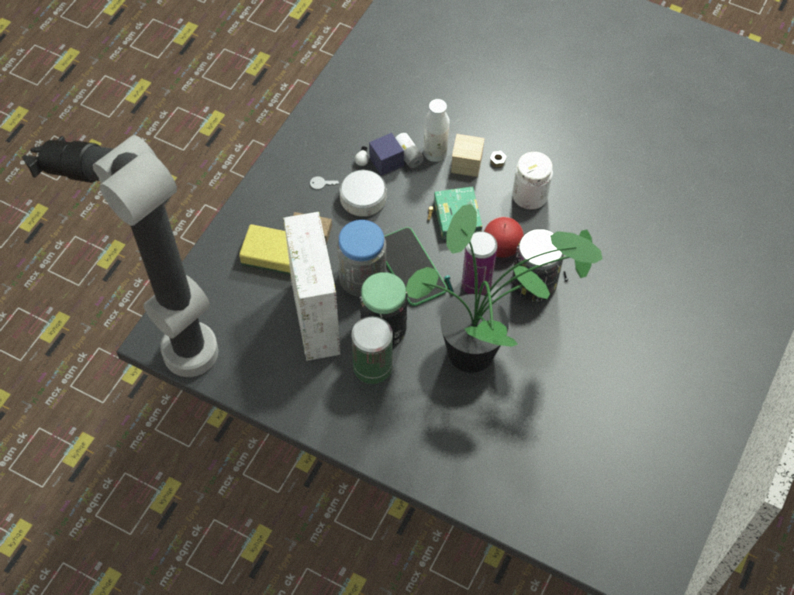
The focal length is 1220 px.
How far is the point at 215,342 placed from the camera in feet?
6.761

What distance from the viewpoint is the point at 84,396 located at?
2829mm

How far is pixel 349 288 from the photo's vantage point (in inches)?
83.71

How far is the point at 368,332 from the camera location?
196.9cm

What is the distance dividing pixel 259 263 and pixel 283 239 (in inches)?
2.42

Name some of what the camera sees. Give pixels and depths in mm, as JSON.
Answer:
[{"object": "jar", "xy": [532, 180], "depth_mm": 2166}, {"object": "bulb", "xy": [362, 156], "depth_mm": 2271}]

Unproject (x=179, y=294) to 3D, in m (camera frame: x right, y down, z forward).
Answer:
(-0.335, -0.004, 1.878)

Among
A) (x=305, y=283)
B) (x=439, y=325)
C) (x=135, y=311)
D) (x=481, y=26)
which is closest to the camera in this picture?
(x=305, y=283)

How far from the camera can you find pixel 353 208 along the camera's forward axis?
2.210m

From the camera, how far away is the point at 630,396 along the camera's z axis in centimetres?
205.0

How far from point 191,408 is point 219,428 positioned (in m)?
0.084

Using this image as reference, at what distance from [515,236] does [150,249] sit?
0.680 meters

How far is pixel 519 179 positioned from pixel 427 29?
18.24 inches

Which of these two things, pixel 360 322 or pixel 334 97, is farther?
pixel 334 97

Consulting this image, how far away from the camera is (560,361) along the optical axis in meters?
2.082

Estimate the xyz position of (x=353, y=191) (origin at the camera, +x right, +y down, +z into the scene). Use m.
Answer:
(-0.078, -0.192, 2.217)

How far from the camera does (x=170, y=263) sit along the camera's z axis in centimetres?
180.7

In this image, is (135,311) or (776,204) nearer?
(776,204)
